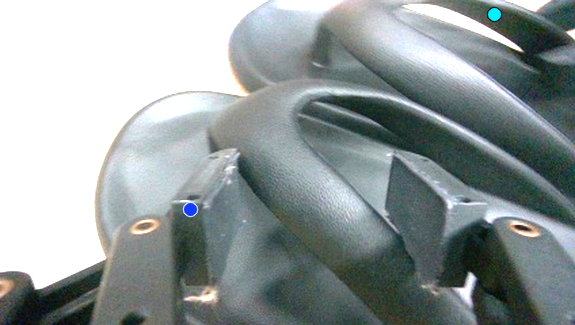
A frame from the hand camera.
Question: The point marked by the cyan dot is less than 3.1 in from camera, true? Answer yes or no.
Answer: No

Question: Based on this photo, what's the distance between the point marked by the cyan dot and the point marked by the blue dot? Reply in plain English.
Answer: They're about 7.7 in apart.

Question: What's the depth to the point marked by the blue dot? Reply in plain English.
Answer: 2.8 in or so.

